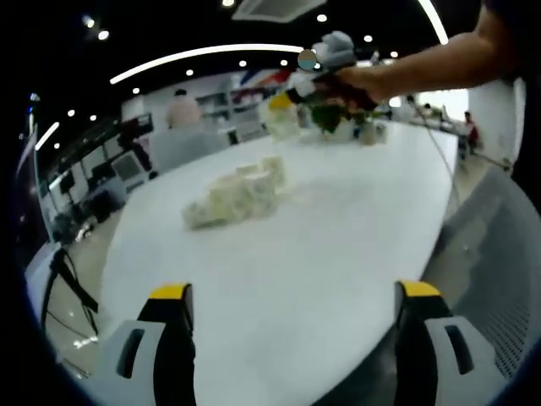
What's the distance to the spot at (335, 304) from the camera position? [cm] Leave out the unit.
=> 18.9
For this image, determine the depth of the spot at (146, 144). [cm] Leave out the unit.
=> 208.9
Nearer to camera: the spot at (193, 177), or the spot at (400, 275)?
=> spot at (400, 275)
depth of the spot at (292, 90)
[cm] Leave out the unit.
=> 26.2
